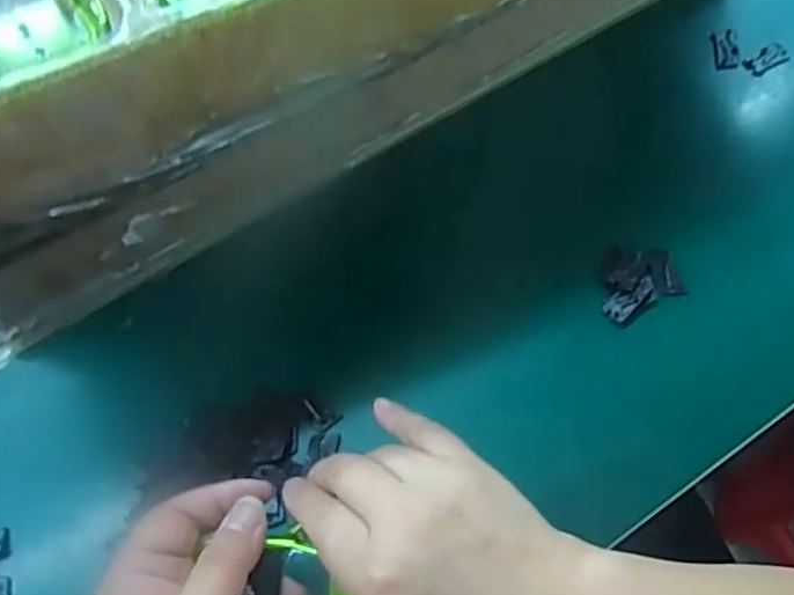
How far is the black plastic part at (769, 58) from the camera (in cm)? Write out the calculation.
Edge pixels: (746, 71), (786, 49)
Real size: about 3.5 cm
Size in the image = sqrt((786 - 746)^2 + (71 - 49)^2) = 46 px
Focal length: about 710 px
Depth = focal length * real size / size in the image = 710 * 3.5 / 46 = 54.0 cm
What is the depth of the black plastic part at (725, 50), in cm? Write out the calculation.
Edge pixels: (725, 28), (725, 70)
Real size: about 3.2 cm
Size in the image = 70 - 28 = 42 px
Depth = focal length * real size / size in the image = 710 * 3.2 / 42 = 54.1 cm
